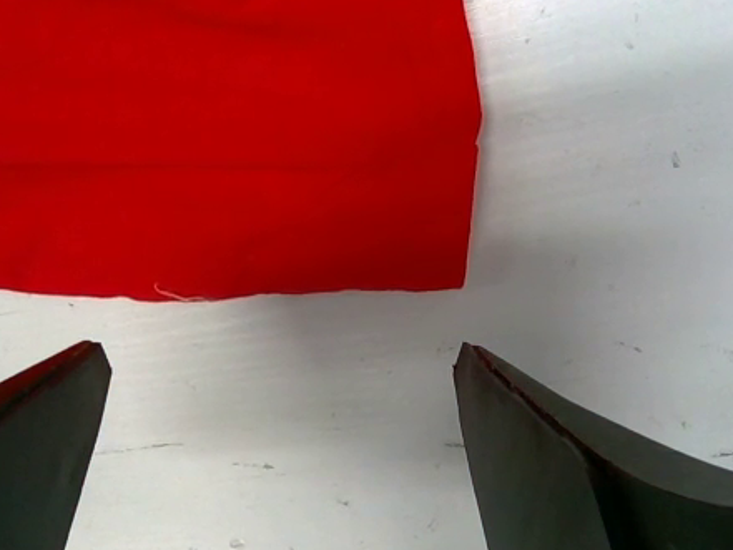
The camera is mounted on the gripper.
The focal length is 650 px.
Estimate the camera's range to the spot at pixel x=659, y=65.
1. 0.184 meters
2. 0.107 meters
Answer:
1.
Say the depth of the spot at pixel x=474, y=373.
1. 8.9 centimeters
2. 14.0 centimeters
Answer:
2.
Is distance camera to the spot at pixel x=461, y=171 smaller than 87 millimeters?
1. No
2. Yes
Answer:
1.
